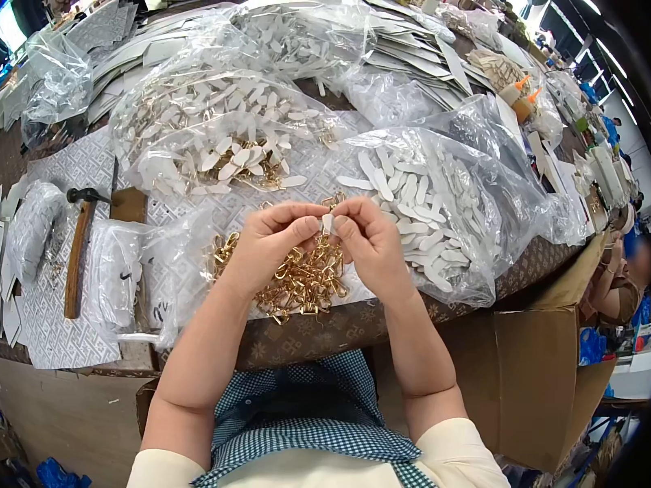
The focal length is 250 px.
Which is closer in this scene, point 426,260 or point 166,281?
point 166,281

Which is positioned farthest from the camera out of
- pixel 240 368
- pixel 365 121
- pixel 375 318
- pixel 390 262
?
pixel 365 121

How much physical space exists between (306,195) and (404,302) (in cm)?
22.0

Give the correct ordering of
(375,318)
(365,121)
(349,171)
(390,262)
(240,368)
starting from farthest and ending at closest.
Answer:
1. (365,121)
2. (349,171)
3. (375,318)
4. (240,368)
5. (390,262)

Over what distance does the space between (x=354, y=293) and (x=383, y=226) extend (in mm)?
132

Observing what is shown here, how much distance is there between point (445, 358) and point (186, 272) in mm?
383

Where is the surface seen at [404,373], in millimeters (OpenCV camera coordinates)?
(115, 180, 305)

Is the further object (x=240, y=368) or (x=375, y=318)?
(x=375, y=318)

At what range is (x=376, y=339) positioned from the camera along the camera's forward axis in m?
0.353

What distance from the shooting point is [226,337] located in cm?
25.8

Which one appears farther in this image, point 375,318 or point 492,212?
point 492,212

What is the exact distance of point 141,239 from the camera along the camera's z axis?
26.6cm

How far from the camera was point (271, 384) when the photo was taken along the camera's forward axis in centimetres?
42.5

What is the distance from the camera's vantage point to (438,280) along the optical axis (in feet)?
1.247

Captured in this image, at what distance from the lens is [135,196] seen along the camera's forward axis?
1.075 ft

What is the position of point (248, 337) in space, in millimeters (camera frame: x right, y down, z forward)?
(-104, 131, 317)

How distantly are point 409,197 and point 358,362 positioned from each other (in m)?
0.343

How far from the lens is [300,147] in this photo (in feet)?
1.344

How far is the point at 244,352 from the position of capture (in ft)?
1.017

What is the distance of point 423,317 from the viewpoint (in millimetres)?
277

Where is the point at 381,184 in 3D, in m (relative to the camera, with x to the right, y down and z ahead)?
(0.094, -0.099, 0.403)

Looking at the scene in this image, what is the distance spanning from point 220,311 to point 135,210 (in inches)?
9.72

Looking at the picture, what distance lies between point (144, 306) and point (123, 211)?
0.168 metres
